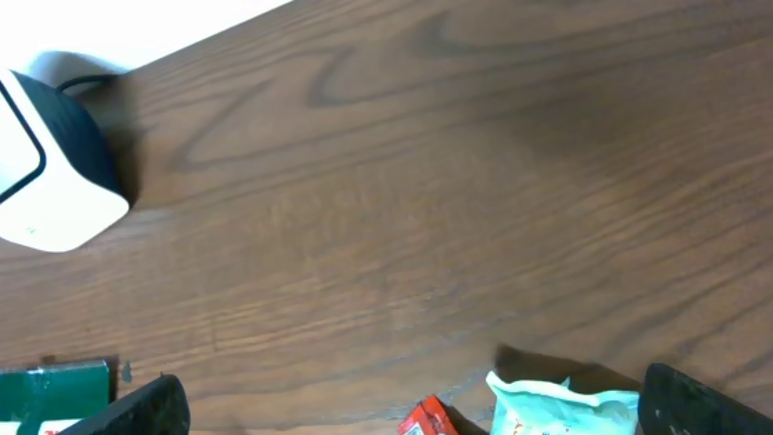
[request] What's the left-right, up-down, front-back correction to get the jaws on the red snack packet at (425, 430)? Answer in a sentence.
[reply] The red snack packet at (425, 430) is 12 millimetres right, 146 millimetres down and 132 millimetres forward.
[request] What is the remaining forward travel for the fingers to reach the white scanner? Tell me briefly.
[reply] Approximately 241 millimetres.
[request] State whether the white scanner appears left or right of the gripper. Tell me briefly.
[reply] Left!
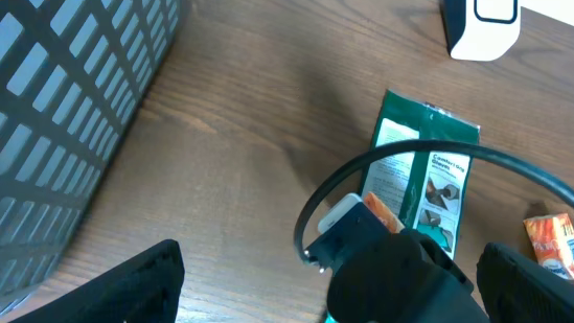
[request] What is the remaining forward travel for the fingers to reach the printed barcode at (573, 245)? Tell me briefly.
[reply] Approximately 236 millimetres.
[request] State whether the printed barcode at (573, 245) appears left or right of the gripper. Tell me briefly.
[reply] Right!
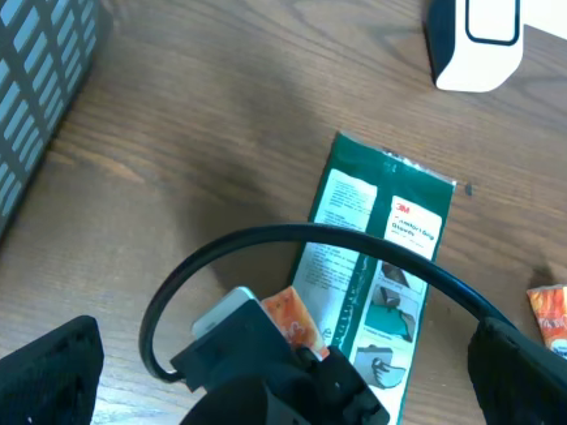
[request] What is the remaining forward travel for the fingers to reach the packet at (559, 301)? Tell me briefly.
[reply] Approximately 252 millimetres.
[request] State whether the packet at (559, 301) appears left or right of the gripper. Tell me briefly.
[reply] Right!
